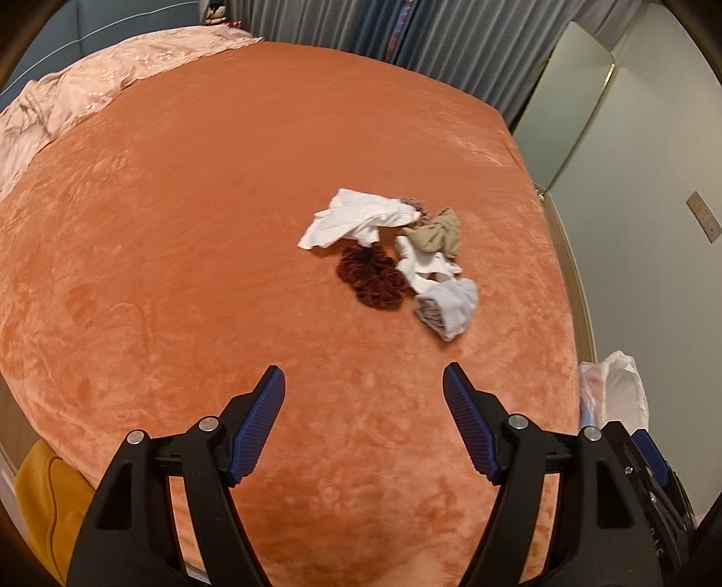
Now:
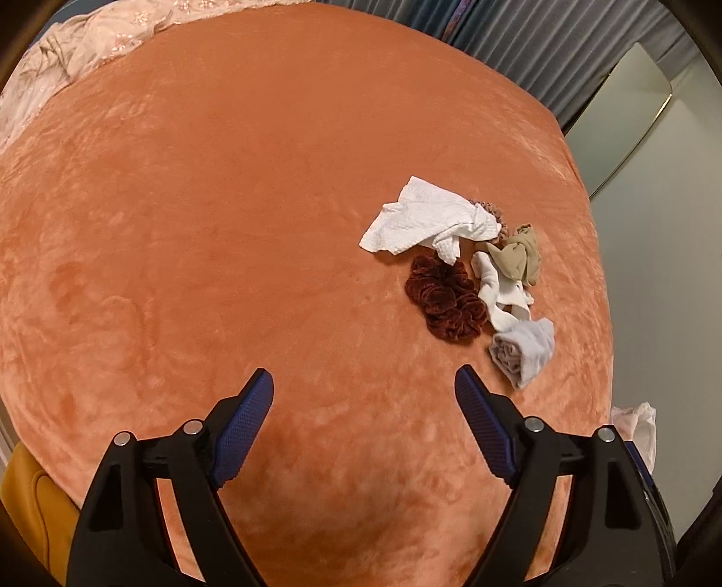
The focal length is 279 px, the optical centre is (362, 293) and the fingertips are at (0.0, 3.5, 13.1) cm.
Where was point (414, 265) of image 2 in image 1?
[342, 253]
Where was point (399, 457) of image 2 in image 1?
[342, 400]
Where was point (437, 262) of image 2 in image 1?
[359, 248]
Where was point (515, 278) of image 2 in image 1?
[432, 250]
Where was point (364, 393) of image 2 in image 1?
[308, 350]
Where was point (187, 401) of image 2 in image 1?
[177, 368]
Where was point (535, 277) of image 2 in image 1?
[456, 248]
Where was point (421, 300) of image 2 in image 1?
[348, 278]
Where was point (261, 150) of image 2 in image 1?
[220, 186]
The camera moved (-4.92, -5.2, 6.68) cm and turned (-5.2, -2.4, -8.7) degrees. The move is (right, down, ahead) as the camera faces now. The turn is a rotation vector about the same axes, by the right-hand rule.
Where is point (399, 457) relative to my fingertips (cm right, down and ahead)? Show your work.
Same point in image 1: (342, 400)
Lens distortion: too large to triangulate
Depth by eye: about 18.5 cm
Right of the camera: about 2.8 cm
Down from the camera: about 12.5 cm
Offset = (right, down, depth) - fingertips = (2.8, 12.5, 18.5) - (0.0, 3.5, 13.1) = (2.8, 9.0, 5.4) cm
Between the fingers? no
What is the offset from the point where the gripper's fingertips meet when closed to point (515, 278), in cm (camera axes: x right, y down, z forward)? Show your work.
Same point in image 1: (432, 250)
Lens distortion: too large to triangulate
Depth by eye: about 24.4 cm
Right of the camera: about 15.1 cm
Down from the camera: about -1.5 cm
Offset = (right, down, depth) - fingertips = (15.1, -1.5, 24.4) - (0.0, 3.5, 13.1) = (15.1, -5.0, 11.3) cm
Between the fingers? no
